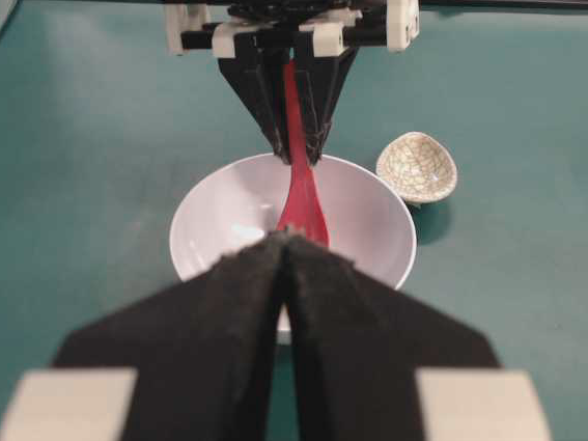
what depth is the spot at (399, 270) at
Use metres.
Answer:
The depth is 0.378 m.
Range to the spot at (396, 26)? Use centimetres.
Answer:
It's roughly 26.9 cm from the lens.
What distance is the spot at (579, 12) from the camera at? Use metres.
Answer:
The spot at (579, 12) sits about 0.687 m away.
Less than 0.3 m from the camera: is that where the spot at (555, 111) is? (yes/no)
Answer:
No.
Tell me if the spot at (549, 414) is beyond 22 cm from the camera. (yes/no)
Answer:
Yes.
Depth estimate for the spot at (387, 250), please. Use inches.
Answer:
Around 16.0 in.
